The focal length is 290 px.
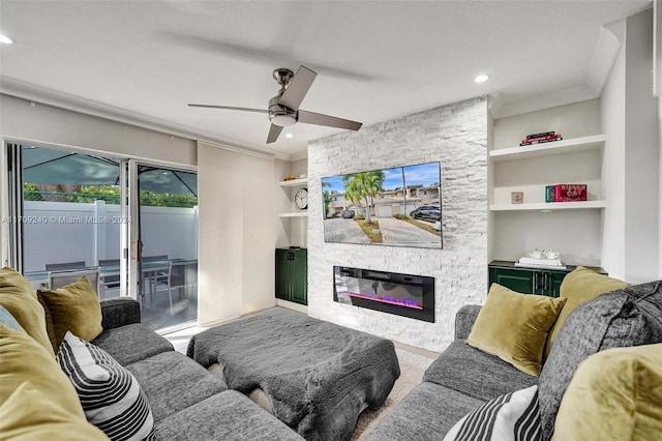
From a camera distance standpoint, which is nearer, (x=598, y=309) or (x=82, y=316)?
(x=598, y=309)

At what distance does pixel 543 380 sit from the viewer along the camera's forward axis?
1.08 metres

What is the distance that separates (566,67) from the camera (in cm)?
231

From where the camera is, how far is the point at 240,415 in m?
1.34

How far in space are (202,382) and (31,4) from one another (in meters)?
2.26

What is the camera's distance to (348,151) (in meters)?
3.84

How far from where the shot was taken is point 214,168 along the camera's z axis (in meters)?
4.04

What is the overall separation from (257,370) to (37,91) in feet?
10.0

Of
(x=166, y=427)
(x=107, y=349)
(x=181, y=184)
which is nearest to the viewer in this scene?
(x=166, y=427)

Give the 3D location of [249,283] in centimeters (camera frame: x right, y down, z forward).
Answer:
(-124, 95, 448)

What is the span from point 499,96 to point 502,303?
203 centimetres

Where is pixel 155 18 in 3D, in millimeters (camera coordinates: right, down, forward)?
(-1032, -1191, 1732)

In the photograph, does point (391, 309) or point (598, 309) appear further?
point (391, 309)

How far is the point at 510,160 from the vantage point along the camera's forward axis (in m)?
3.15

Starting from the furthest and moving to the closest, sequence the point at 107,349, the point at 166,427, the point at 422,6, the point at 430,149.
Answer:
the point at 430,149 > the point at 107,349 > the point at 422,6 > the point at 166,427

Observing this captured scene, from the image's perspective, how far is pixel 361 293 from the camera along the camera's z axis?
3.75 m

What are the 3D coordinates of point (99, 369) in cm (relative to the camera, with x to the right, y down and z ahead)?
(-79, 51, 100)

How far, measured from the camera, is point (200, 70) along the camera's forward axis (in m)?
2.32

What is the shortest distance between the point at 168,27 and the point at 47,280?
8.77 ft

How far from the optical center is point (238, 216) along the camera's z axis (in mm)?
4336

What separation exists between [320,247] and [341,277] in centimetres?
54

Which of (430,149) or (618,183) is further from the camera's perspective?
(430,149)

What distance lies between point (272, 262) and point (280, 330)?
2.57 m
